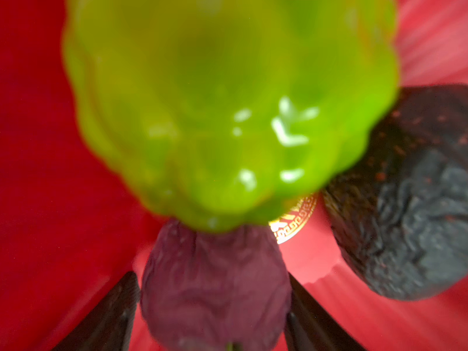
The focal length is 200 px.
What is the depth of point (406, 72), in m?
0.094
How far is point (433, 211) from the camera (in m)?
0.063
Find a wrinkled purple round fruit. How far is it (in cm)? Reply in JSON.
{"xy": [216, 288], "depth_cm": 6.8}
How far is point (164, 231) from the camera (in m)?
0.083
